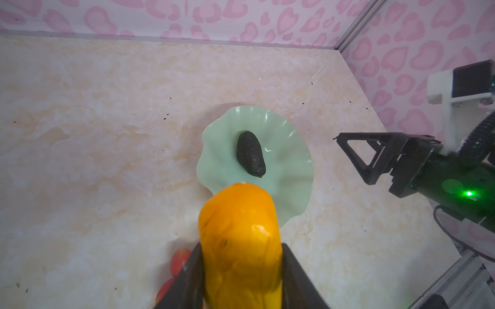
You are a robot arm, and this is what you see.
Is the avocado narrow enough for gripper fingers that max out at 9.3 cm?
=> Yes
camera frame: the location of the glossy mint-green wavy-rimmed bowl near 286,181 relative to the avocado near 250,152, as left/right, up/down, forward/back distances? (Unit: centimetres)
=> 7.7 cm to the right, then 5.7 cm down, then 3.0 cm forward
